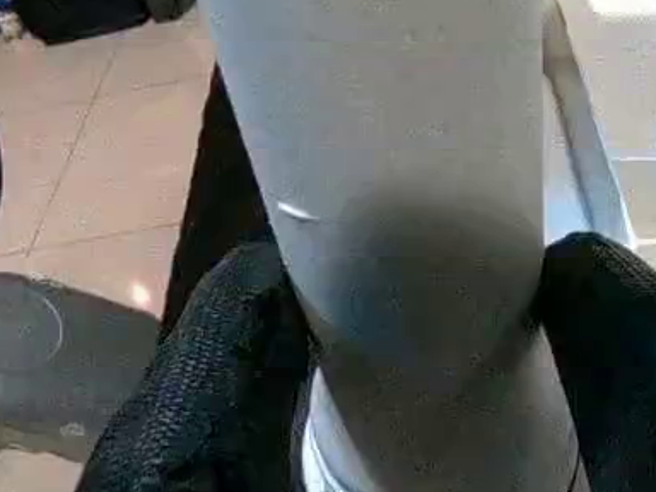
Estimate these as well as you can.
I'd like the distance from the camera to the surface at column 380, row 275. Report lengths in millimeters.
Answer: 90 millimeters
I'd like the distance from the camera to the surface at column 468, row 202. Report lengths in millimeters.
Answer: 84 millimeters
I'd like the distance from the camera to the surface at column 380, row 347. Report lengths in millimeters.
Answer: 97 millimeters
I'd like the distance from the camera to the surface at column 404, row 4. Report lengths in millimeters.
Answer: 70 millimeters
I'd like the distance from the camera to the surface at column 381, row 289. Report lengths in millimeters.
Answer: 91 millimeters
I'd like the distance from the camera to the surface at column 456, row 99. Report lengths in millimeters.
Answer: 77 millimeters
